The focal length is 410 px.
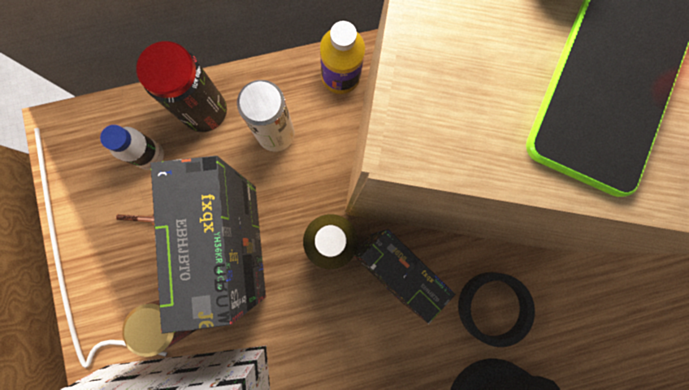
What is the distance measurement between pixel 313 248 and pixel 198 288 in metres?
0.120

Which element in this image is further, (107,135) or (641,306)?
(641,306)

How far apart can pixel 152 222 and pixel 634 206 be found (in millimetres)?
530

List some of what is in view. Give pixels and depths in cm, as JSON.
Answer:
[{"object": "jar", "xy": [181, 85], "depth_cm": 44.3}, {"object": "bolt", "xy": [136, 218], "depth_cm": 55.6}, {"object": "bottle", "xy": [330, 241], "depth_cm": 40.2}]

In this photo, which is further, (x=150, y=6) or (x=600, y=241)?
(x=150, y=6)

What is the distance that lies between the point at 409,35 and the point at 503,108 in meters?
0.080

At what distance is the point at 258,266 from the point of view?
530mm

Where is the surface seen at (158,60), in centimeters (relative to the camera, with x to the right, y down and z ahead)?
(-20.1, -14.5, 44.5)

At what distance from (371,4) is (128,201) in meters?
0.496

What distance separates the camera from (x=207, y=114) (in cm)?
52.9

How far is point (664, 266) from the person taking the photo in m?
0.583

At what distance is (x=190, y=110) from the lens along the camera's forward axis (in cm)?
49.3

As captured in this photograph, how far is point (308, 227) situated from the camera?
1.480 feet

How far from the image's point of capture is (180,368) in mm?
481

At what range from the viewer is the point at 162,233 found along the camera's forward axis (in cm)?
36.9

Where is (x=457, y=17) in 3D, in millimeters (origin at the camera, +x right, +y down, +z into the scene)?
(77, -121, 282)

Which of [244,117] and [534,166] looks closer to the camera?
[534,166]

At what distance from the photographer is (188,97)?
1.521 feet
